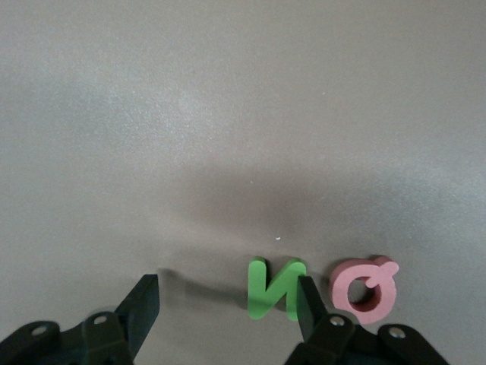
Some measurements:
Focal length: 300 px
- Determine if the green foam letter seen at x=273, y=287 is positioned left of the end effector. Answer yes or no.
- No
